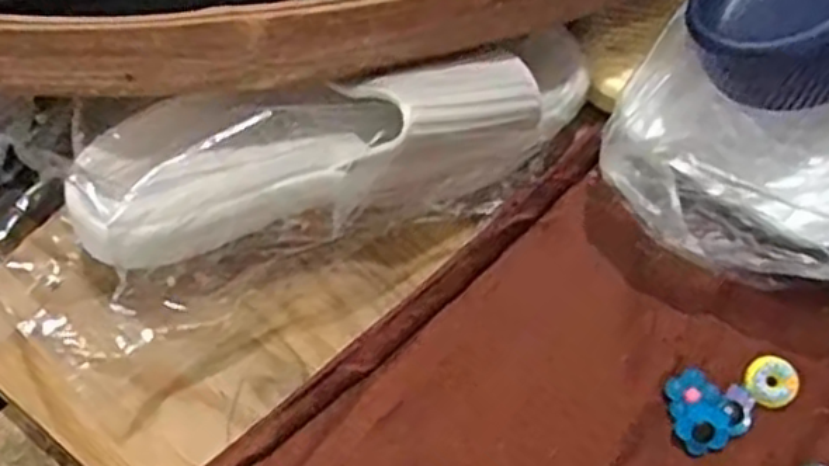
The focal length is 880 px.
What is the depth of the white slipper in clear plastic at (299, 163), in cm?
42.3
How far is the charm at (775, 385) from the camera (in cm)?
42.3
